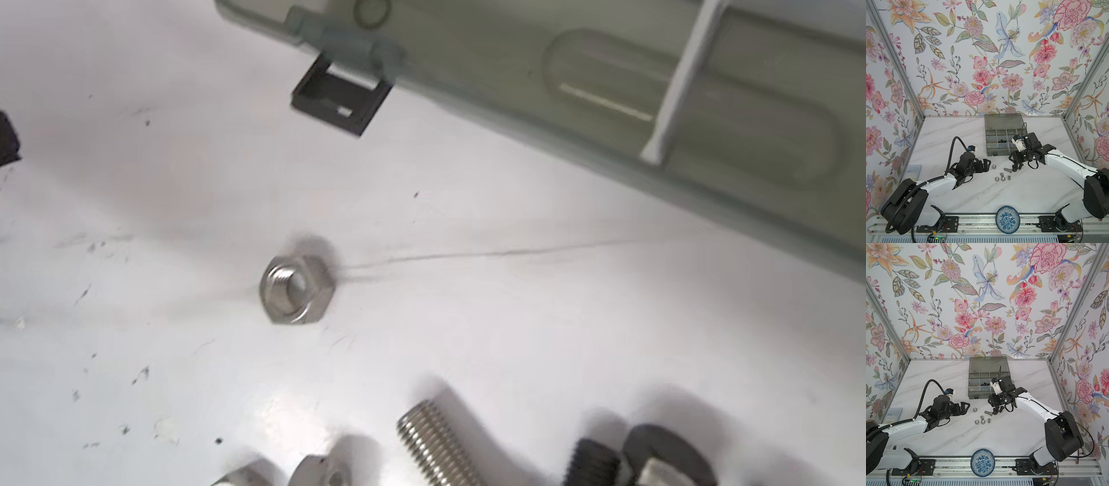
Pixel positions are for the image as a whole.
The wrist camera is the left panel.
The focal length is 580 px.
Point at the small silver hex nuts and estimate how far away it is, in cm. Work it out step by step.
Position in the image: (295, 287)
Endpoints: (259, 288), (336, 288)
Apparent size = 336 - 259 = 77 px
Real size ≈ 2.9 cm
Distance = focal length × real size / apparent size = 580 × 2.9 / 77 = 21.8 cm
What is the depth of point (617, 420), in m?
0.186
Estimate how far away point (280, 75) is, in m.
0.235
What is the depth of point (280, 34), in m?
0.182
